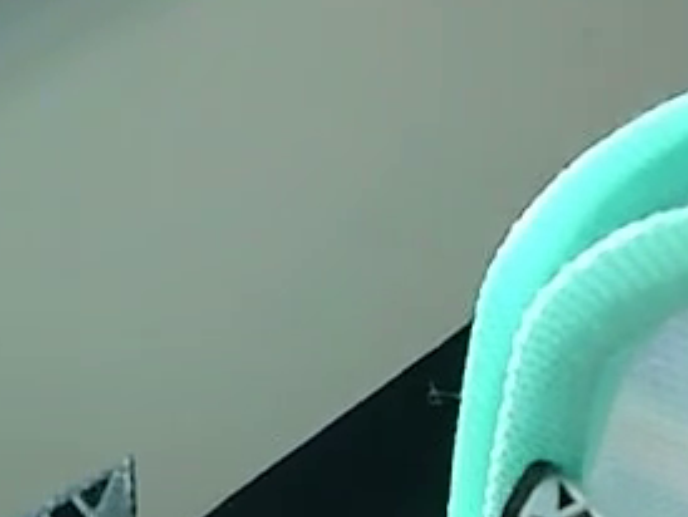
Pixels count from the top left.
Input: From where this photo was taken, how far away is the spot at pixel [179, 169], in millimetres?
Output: 462 mm.
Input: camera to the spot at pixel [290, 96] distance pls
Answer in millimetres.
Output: 474 mm.
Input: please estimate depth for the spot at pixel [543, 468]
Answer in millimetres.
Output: 135 mm.
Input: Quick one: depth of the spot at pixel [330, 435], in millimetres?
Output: 528 mm.
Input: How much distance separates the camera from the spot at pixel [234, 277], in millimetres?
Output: 480 mm.
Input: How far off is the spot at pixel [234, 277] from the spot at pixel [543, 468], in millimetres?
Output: 352 mm.
